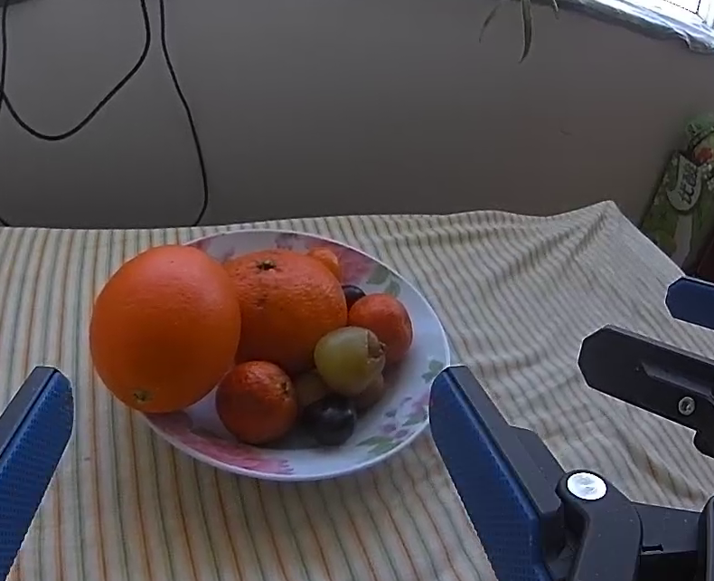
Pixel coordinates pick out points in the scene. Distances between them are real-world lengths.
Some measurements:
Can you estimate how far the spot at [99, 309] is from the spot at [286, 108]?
Estimated: 15.8 in.
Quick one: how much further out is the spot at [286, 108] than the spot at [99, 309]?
13.7 in behind.
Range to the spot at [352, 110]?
It's about 23.1 in away.
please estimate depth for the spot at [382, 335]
Maybe 11.3 in.
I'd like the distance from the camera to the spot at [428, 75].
23.1 in.
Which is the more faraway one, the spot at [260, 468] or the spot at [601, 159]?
My answer is the spot at [601, 159].
